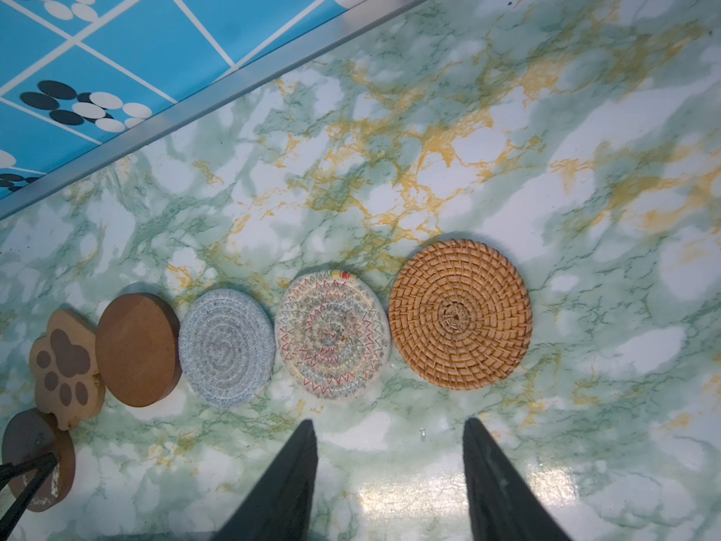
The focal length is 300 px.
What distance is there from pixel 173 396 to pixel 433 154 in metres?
0.33

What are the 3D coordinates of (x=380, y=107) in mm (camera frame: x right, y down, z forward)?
(18, -124, 242)

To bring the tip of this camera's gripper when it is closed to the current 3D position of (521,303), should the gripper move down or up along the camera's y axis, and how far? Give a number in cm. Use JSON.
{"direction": "up", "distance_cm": 2.7}

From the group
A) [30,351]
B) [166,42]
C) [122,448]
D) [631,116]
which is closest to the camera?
[631,116]

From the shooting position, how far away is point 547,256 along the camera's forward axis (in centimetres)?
20.8

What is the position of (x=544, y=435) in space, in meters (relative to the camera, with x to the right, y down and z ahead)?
(0.133, 0.111, 0.212)

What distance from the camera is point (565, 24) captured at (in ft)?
0.66

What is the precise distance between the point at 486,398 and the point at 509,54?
0.782ft

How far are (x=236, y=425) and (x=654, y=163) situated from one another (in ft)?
1.26

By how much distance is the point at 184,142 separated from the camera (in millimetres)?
306

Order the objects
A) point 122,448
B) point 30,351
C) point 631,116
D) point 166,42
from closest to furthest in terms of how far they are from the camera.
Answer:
point 631,116 < point 166,42 < point 122,448 < point 30,351

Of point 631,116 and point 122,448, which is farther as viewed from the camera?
point 122,448

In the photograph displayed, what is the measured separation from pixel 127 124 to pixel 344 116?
0.885 feet

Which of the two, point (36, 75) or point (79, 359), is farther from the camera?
point (79, 359)

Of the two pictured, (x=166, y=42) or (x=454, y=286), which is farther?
(x=166, y=42)

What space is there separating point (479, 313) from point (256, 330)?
18.9cm

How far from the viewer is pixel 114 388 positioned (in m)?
0.33

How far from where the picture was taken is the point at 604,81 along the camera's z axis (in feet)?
0.64

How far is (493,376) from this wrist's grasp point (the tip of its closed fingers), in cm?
15.1

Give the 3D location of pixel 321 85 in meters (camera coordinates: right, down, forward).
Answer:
(-0.032, -0.148, 0.259)

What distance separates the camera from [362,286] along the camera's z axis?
0.799ft

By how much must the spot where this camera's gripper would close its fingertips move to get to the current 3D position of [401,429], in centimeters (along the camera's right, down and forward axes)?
(2.7, 7.0, 14.8)

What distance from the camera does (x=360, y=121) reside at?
248mm

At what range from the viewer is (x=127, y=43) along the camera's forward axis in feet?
0.93

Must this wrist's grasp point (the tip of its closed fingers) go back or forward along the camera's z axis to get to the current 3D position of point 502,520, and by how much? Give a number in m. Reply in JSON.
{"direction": "back", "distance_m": 0.037}

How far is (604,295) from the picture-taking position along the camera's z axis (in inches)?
7.79
